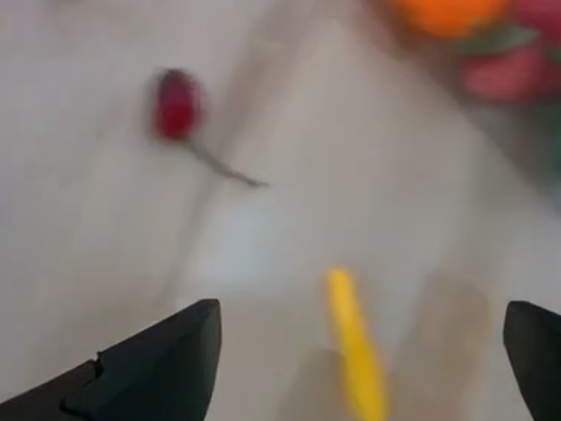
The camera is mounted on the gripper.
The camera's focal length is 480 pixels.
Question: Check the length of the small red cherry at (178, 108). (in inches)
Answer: 0.9 in

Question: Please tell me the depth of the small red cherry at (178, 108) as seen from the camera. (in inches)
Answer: 6.2 in

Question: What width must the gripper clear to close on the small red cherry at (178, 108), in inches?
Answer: 0.6 in

